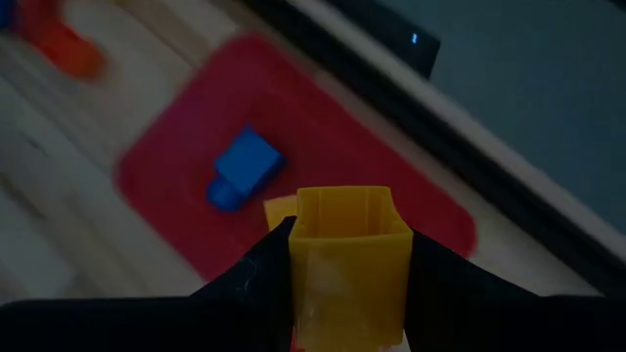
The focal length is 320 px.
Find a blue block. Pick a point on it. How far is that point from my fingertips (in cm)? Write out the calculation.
Where the fingertips would meet: at (346, 231), depth: about 10.9 cm
Blue block: at (245, 167), depth: about 21.1 cm
Ahead = object depth - fingertip depth = 21.1 - 10.9 = 10.2 cm
Right of the fingertips: about -5.7 cm
Down from the fingertips: about -2.5 cm
Distance = sqrt(ahead^2 + right^2 + down^2) = sqrt(10.2^2 + (-5.7)^2 + (-2.5)^2) = 11.9 cm
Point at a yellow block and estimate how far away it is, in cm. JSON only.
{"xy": [349, 256], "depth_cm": 7.7}
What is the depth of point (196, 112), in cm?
25.3
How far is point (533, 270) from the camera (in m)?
0.221
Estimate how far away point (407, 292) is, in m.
0.083
